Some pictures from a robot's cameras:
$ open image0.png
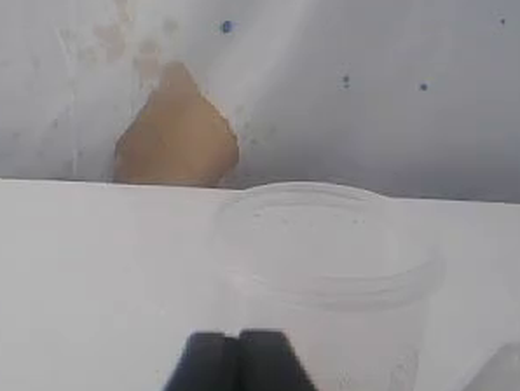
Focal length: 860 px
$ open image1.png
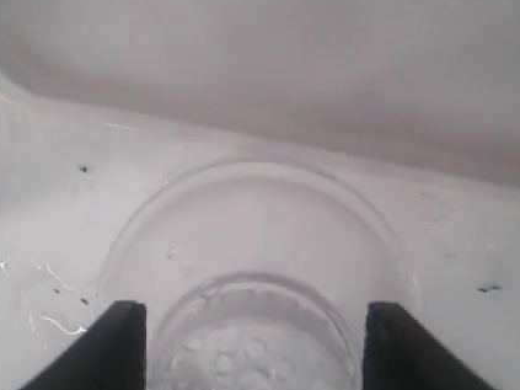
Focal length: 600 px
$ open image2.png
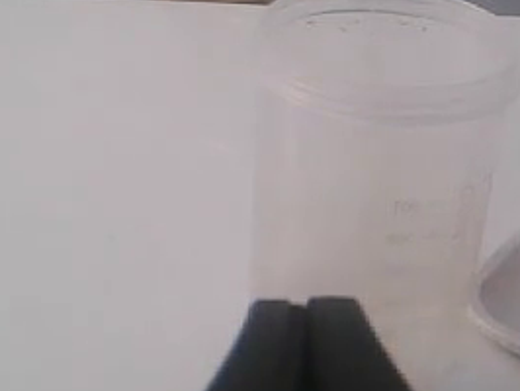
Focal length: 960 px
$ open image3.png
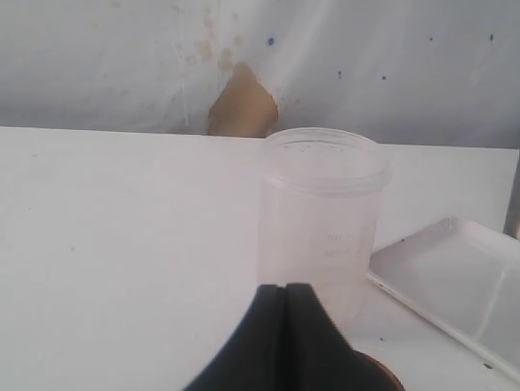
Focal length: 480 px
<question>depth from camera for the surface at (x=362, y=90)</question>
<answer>Approximately 73.1 centimetres</answer>
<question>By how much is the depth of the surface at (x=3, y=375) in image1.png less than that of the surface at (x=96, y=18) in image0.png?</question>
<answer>47.6 centimetres</answer>
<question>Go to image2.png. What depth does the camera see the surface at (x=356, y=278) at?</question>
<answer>Approximately 35.9 centimetres</answer>
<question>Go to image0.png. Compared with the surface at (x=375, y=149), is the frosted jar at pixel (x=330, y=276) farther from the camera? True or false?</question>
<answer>False</answer>
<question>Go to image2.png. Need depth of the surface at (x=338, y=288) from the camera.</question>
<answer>Approximately 36.3 centimetres</answer>
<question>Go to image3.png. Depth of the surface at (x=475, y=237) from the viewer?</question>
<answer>Approximately 50.1 centimetres</answer>
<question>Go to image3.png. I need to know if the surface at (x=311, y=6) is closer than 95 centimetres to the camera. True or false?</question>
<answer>True</answer>
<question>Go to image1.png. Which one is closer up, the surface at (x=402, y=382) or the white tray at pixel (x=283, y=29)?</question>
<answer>The surface at (x=402, y=382)</answer>
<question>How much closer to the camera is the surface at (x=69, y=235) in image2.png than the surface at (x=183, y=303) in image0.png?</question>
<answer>10.4 centimetres</answer>
